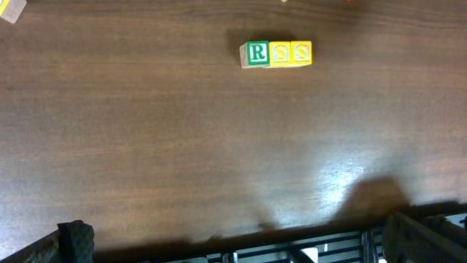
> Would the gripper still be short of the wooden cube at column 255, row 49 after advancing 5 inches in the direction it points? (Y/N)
Y
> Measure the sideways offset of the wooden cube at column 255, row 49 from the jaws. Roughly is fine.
3 centimetres right
